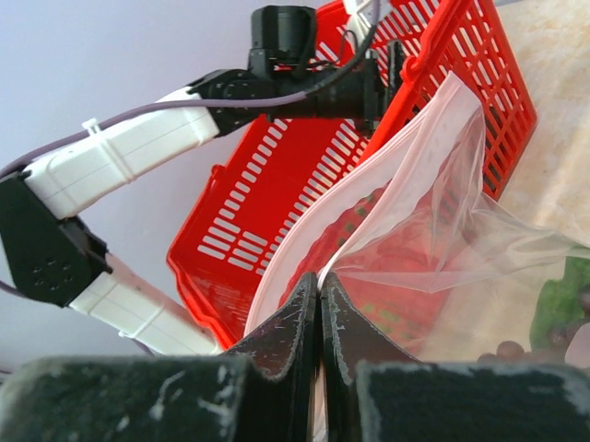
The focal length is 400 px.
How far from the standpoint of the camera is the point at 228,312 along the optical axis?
0.42 meters

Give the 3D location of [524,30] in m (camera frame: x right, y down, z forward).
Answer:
(0.354, -0.295, 0.583)

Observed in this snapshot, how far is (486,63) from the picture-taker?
40.3 cm

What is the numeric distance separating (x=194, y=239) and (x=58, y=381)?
1.838 feet

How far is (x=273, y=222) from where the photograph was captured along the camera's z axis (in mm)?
620

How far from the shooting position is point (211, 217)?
0.59 metres

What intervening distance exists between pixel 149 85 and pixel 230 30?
0.18 meters

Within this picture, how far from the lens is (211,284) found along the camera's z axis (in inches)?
21.19

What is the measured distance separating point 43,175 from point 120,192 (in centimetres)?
37.9

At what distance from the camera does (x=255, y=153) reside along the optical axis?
595mm

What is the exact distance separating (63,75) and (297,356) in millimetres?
750

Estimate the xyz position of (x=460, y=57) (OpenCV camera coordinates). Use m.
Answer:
(0.164, -0.162, 0.381)

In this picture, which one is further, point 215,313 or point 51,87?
point 51,87

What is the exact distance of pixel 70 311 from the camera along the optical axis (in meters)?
0.76

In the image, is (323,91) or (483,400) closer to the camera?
(483,400)

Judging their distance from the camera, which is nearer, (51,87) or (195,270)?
(195,270)

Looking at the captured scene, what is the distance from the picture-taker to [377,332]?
8.7 cm
